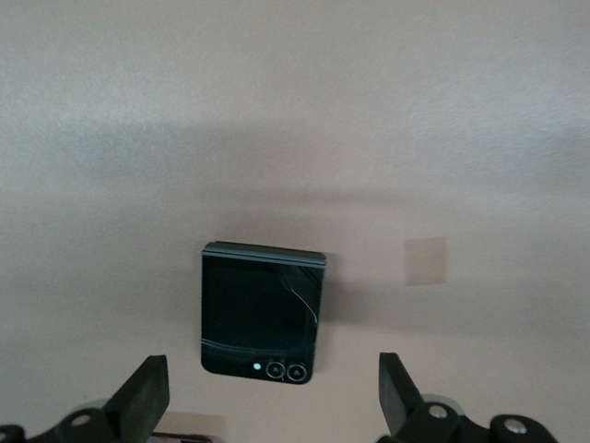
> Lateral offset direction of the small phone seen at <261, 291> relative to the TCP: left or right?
left
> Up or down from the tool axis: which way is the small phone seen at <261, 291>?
up
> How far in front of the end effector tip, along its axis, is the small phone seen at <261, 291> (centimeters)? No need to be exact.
5 centimeters
